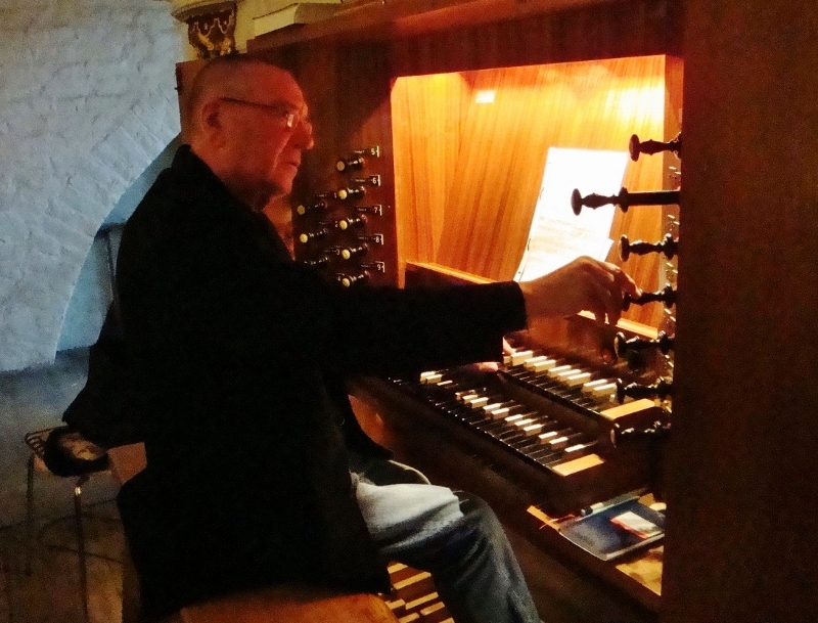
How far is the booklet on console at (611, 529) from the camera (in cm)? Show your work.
Edges: (575, 545), (662, 514)
Real span ≈ 15.4 cm
Span in the image = sqrt((662 - 575)^2 + (545 - 514)^2) = 92 px
Focal length ≈ 820 px
Depth = focal length * real span / span in the image = 820 * 15.4 / 92 = 137.3 cm
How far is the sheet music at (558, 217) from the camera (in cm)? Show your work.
Edges: (569, 148), (535, 278)
Real span ≈ 25.7 cm
Span in the image = sqrt((569 - 535)^2 + (278 - 148)^2) = 134 px
Depth = focal length * real span / span in the image = 820 * 25.7 / 134 = 157.3 cm
